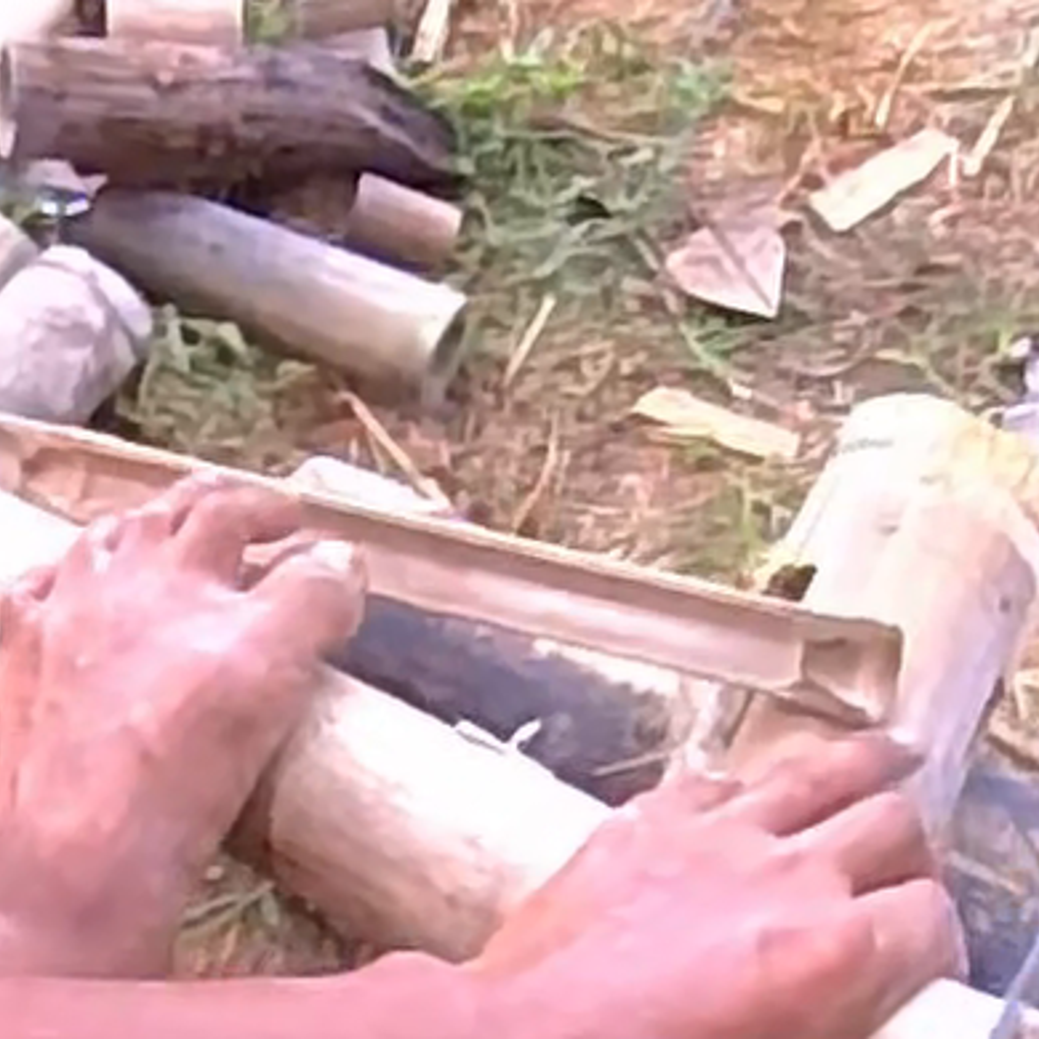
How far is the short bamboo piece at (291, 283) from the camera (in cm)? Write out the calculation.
Endpoints: (73, 222), (453, 360)
Real size ~ 17.9 cm
Apparent size = sqrt((453 - 73)**2 + (360 - 222)**2) = 404 px
Focal length ~ 1960 px
Distance = focal length * real size / apparent size = 1960 * 17.9 / 404 = 86.8 cm
